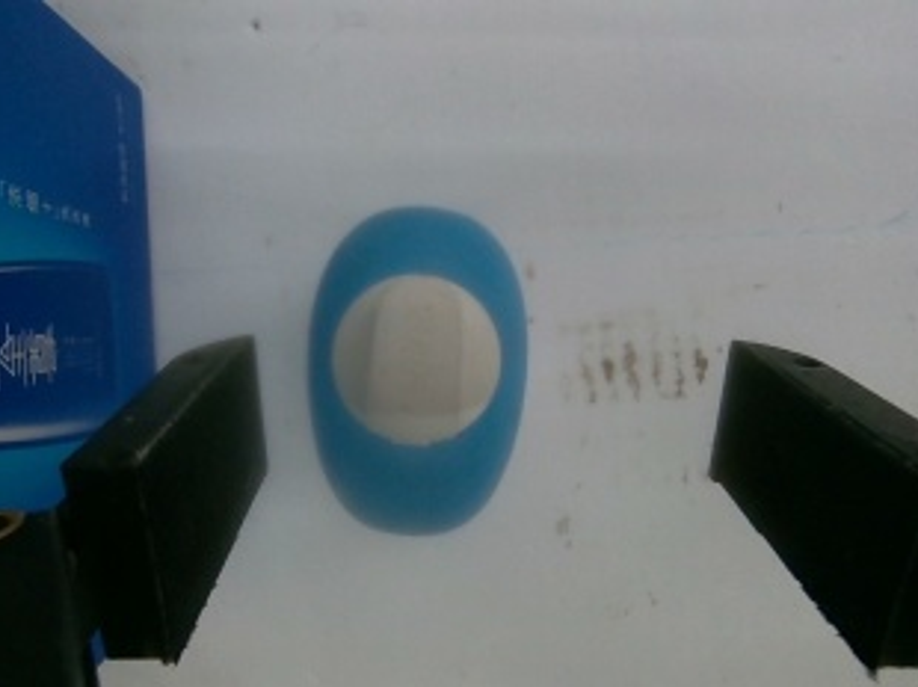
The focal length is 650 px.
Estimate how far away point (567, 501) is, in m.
0.317
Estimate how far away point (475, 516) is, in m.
0.317
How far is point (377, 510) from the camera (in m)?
0.317
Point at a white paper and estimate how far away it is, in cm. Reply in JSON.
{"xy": [688, 176], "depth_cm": 30.7}
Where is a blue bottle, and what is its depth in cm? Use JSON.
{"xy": [419, 389], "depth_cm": 11.8}
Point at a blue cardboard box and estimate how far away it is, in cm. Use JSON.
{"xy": [22, 297], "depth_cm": 20.6}
